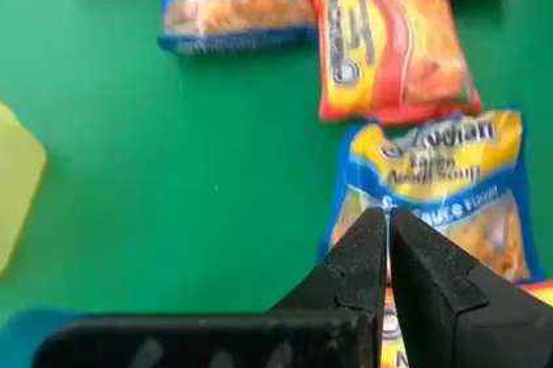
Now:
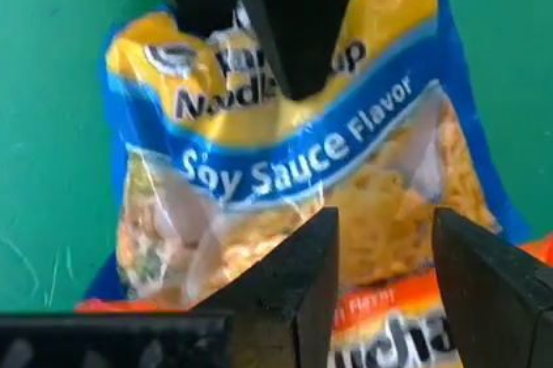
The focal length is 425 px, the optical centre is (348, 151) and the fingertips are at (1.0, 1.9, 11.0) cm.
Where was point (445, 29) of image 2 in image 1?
[519, 168]
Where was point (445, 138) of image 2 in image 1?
[509, 220]
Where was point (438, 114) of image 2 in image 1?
[508, 207]
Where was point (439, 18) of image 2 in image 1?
[517, 163]
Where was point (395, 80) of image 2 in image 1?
[490, 186]
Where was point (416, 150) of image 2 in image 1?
[493, 222]
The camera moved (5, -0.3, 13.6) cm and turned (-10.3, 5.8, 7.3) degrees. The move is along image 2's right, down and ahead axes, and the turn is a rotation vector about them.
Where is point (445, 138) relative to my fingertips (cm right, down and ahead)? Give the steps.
In image 1: (509, 220)
Lens distortion: too large to triangulate
Estimated depth ≈ 12.6 cm
Right of the camera = (x - centre x) × depth / focal length = (445 - 348) × 12.6 / 425 = 2.9 cm
Down from the camera = (y - centre y) × depth / focal length = (138 - 151) × 12.6 / 425 = -0.4 cm
From the fingertips = (right, down, depth) - fingertips = (2.9, -0.4, 12.6) - (1.0, 1.9, 11.0) = (1.9, -2.3, 1.6) cm
Would closing now pinch that exact spot? no
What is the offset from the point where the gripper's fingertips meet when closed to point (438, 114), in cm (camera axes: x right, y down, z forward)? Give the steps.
In image 1: (508, 207)
Lens distortion: too large to triangulate
Estimated depth ≈ 12.5 cm
Right of the camera = (x - centre x) × depth / focal length = (438 - 348) × 12.5 / 425 = 2.6 cm
Down from the camera = (y - centre y) × depth / focal length = (114 - 151) × 12.5 / 425 = -1.1 cm
From the fingertips = (right, down, depth) - fingertips = (2.6, -1.1, 12.5) - (1.0, 1.9, 11.0) = (1.6, -3.0, 1.5) cm
Would closing now pinch that exact spot? no
